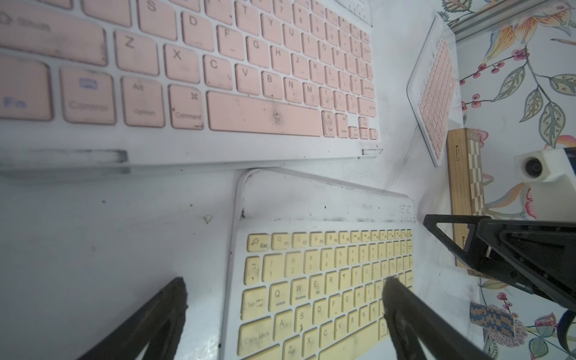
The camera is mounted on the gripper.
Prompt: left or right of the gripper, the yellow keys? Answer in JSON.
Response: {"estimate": "right"}

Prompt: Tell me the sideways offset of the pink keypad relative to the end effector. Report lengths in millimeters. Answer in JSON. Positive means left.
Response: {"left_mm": 33}

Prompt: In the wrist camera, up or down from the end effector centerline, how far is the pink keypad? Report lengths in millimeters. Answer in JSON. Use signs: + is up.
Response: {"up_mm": 86}

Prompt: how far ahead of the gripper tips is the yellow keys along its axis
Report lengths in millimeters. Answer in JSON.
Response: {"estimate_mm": 42}

